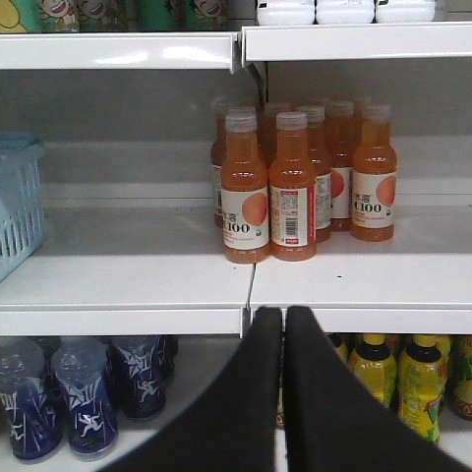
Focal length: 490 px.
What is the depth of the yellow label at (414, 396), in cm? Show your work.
Physical size: about 5.5 cm
Edges: (399, 395), (440, 399)
Size in the image = sqrt((440 - 399)^2 + (399 - 395)^2) = 41 px
Distance from the camera = focal length * physical size / size in the image = 490 * 5.5 / 41 = 65.7 cm
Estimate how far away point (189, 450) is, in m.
0.06
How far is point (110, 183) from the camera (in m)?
0.87
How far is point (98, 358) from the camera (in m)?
0.69
